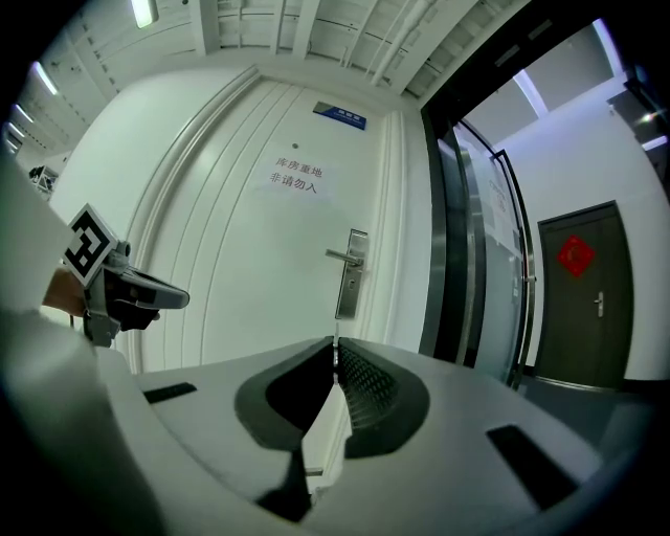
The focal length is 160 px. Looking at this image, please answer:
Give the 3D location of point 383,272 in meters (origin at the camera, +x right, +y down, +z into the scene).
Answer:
(0.171, 0.031, 0.565)

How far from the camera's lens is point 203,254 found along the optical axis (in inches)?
17.09

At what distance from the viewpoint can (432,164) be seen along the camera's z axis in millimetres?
729

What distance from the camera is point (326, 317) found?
530mm

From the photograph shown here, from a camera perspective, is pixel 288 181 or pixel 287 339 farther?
pixel 288 181

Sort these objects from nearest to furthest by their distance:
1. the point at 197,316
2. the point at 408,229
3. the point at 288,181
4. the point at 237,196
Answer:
the point at 197,316 < the point at 237,196 < the point at 288,181 < the point at 408,229

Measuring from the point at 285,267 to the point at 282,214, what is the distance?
7.46 inches

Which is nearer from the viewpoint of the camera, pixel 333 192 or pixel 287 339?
pixel 287 339

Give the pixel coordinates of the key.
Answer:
(336, 355)

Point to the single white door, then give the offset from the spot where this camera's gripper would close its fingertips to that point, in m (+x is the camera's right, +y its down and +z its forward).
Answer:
(250, 273), offset (-0.273, -0.022, 0.370)

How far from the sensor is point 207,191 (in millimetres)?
456

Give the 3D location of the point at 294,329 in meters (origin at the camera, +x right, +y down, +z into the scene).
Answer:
(-0.140, 0.216, 0.496)

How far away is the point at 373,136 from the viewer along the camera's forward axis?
69.9 centimetres

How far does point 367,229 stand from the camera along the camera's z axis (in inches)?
24.19

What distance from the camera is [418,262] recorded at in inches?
24.92

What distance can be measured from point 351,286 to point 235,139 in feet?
2.559

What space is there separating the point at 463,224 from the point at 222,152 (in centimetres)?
107.8

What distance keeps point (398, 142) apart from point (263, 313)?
100.2 centimetres

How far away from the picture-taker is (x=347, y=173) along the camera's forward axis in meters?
0.622
